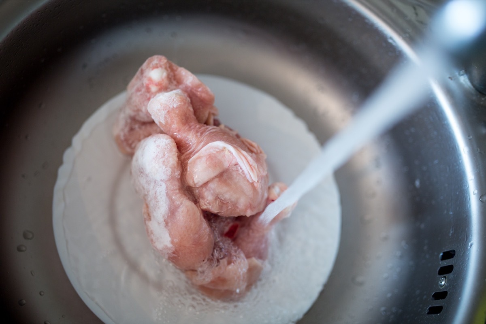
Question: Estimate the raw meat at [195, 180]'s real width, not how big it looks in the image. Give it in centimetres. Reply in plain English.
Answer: The span of the raw meat at [195, 180] from edge to edge is 9.4 cm.

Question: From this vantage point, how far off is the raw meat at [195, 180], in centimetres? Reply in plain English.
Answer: Relative to the camera, the raw meat at [195, 180] sits at a depth of 33.8 cm.

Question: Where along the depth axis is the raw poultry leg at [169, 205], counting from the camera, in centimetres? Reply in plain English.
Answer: The depth of the raw poultry leg at [169, 205] is 34.0 cm.

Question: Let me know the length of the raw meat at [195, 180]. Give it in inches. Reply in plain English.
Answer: The estimated length of the raw meat at [195, 180] is 7.2 in.

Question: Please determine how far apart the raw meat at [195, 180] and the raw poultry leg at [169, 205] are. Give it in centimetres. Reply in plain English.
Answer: Between the raw meat at [195, 180] and the raw poultry leg at [169, 205], the distance is 2.5 cm.

